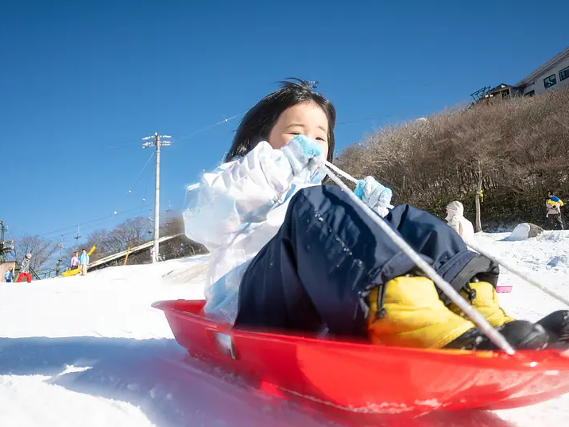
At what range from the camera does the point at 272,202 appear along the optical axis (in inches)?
51.2

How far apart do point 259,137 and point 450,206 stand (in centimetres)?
580

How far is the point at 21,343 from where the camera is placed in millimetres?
1757

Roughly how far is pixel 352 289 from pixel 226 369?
65 centimetres

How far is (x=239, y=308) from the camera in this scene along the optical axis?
1060mm

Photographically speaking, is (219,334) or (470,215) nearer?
(219,334)

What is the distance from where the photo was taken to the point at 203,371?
123cm

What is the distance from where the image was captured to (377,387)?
0.68 metres

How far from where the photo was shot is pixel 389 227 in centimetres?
78

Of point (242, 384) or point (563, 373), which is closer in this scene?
point (563, 373)

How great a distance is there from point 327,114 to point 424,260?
1204 millimetres

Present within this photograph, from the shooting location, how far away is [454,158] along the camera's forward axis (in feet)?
48.8

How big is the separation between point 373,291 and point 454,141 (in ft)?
49.7

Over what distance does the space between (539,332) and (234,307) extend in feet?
2.51

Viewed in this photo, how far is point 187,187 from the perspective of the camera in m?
1.37

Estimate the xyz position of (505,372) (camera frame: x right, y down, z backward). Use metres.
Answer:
(0.34, 0.24, -0.61)

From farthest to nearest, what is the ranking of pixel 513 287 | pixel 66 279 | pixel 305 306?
pixel 66 279
pixel 513 287
pixel 305 306

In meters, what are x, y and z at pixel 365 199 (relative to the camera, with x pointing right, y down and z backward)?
(0.31, -0.05, -1.55)

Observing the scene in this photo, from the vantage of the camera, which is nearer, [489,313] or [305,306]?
[489,313]

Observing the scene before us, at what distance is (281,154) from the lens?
4.38ft

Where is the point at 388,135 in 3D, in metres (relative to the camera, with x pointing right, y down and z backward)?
(4.22, -3.17, -16.36)

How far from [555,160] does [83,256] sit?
14621mm

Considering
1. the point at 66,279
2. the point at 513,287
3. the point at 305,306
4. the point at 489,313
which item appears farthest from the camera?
the point at 66,279
